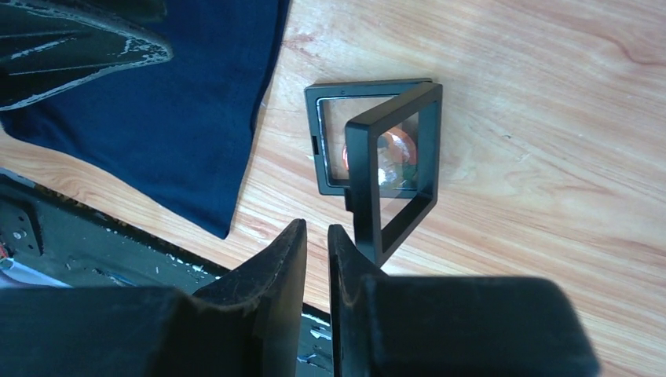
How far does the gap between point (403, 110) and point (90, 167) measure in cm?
27.6

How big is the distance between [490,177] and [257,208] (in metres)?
0.160

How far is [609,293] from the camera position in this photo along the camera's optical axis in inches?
8.22

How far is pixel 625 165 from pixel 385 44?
0.138 metres

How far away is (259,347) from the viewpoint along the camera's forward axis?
0.060 m

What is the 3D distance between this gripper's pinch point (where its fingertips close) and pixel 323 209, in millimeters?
88

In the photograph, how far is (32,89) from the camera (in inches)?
5.78

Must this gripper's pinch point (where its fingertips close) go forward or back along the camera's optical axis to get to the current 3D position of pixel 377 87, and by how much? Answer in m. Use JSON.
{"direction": "forward", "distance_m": 0.030}

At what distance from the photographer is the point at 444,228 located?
0.219 metres

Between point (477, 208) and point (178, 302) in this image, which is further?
point (477, 208)

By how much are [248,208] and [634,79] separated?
0.236 m

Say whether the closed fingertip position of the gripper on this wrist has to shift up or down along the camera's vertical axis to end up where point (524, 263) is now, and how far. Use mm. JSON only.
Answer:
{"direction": "down", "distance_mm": 32}

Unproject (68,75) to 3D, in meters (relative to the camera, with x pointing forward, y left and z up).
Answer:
(0.151, 0.118, 0.051)

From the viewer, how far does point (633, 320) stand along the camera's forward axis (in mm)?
214

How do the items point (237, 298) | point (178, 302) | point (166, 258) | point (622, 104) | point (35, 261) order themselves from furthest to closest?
point (35, 261)
point (166, 258)
point (622, 104)
point (237, 298)
point (178, 302)

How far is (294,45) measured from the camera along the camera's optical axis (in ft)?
0.615

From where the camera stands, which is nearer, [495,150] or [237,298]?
[237,298]

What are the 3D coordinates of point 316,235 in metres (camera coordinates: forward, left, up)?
(0.252, 0.009, -0.036)

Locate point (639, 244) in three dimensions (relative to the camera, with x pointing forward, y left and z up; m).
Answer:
(0.189, -0.176, -0.033)

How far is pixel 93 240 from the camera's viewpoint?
33.5 centimetres

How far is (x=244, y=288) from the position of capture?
0.074 meters

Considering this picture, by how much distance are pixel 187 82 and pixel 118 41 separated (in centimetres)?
6.9

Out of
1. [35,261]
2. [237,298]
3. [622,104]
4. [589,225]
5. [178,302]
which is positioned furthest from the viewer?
[35,261]

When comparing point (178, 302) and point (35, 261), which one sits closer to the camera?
point (178, 302)

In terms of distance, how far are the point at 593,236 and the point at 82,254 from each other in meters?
0.442

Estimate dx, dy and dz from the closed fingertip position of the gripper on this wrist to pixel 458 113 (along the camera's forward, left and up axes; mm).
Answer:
(32, -75, 57)

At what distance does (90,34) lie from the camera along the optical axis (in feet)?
0.453
